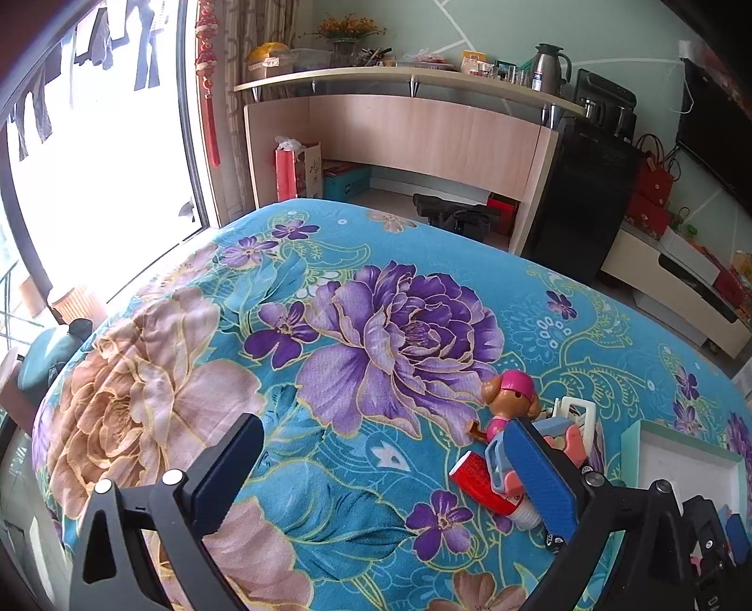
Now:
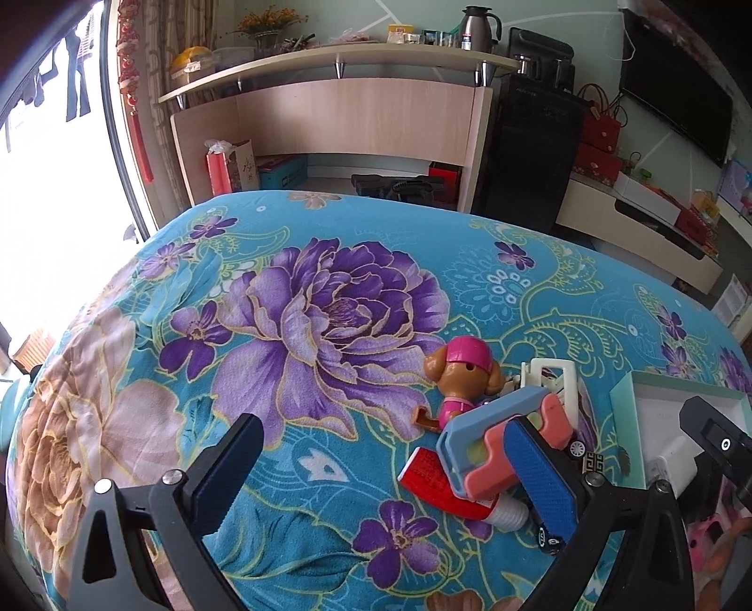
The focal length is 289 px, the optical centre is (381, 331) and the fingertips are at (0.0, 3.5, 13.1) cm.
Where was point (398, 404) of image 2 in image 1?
[455, 416]
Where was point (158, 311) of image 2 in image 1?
[244, 300]
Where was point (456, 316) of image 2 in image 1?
[508, 351]
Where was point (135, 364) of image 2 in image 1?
[218, 344]
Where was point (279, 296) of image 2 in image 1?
[362, 309]
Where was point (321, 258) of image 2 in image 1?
[400, 281]
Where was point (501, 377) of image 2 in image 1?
[538, 406]
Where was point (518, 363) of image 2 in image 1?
[552, 398]
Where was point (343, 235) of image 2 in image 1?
[418, 262]
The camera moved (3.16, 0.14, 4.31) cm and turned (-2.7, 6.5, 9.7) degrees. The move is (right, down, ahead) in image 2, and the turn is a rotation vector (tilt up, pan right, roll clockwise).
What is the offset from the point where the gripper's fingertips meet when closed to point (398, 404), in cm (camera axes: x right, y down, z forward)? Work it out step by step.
Same point in image 1: (455, 416)
Lens distortion: too large to triangulate
Depth by eye ≈ 17.5 cm
Right of the camera = (x - centre x) · depth / focal length = (398 - 381) · 17.5 / 289 = 1.0 cm
Down from the camera = (y - centre y) · depth / focal length = (404 - 331) · 17.5 / 289 = 4.4 cm
Offset = (right, down, depth) - fingertips = (1.0, 4.4, 17.5) - (0.0, 3.5, 13.1) = (1.0, 0.9, 4.4) cm
Is that point where the fingertips would close? no
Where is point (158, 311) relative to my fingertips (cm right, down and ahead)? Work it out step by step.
Same point in image 1: (244, 300)
Lens distortion: too large to triangulate
Depth by eye ≈ 20.8 cm
Right of the camera ≈ -20.6 cm
Down from the camera ≈ -1.8 cm
Offset = (right, down, depth) - fingertips = (-20.6, -1.8, 20.8) - (0.0, 3.5, 13.1) = (-20.6, -5.3, 7.7) cm
Is that point where the fingertips would close? no
